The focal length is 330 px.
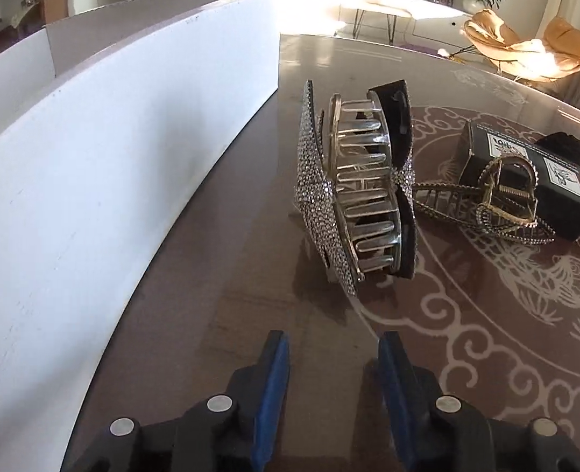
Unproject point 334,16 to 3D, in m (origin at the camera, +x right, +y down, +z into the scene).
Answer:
(0.311, -1.812, 2.278)

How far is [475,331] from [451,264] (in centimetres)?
3.9

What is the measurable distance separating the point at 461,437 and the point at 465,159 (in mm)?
169

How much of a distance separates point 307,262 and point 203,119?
0.096 metres

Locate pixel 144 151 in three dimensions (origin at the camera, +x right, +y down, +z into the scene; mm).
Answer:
(-62, -36, 127)

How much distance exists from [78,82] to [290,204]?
0.128m

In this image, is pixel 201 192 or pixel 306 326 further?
pixel 201 192

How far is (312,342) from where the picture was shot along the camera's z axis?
0.427 feet

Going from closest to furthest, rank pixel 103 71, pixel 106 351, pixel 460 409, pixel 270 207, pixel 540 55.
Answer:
pixel 460 409 → pixel 103 71 → pixel 106 351 → pixel 270 207 → pixel 540 55

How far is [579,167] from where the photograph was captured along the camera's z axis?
0.174 metres

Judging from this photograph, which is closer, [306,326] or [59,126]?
[59,126]

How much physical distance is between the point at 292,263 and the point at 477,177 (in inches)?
4.92

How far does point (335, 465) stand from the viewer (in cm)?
9.6

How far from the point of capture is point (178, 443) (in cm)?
6.2

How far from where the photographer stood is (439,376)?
11.7 cm

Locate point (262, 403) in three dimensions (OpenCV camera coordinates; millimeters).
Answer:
(-8, 43, 78)

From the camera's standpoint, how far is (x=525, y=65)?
1.310 meters

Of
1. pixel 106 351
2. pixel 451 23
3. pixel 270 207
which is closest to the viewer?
pixel 106 351

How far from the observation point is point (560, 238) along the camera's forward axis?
0.169 metres

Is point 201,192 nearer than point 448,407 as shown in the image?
No

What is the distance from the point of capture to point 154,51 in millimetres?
110

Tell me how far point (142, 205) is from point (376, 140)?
0.334ft

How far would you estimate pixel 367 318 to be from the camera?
0.449 feet
